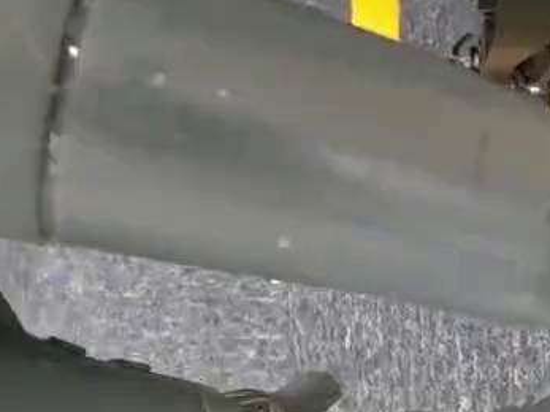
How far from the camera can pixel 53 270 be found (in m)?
1.054

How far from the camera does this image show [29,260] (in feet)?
3.578

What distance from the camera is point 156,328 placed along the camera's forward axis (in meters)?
0.916

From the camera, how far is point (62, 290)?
1038 mm

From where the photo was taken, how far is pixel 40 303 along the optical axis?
106.7cm

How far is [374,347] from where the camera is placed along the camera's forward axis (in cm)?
70.9

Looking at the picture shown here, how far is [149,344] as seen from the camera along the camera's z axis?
3.026ft

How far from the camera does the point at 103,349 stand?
3.206ft
